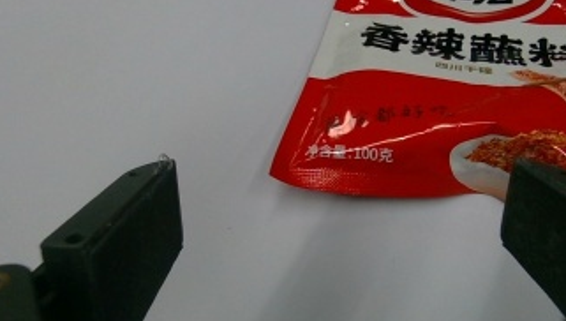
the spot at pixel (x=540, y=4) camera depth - 0.20 m
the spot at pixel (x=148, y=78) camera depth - 0.23 m
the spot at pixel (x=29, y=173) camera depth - 0.20 m
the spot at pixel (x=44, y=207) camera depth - 0.19 m
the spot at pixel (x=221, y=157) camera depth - 0.19 m
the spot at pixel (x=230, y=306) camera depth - 0.15 m
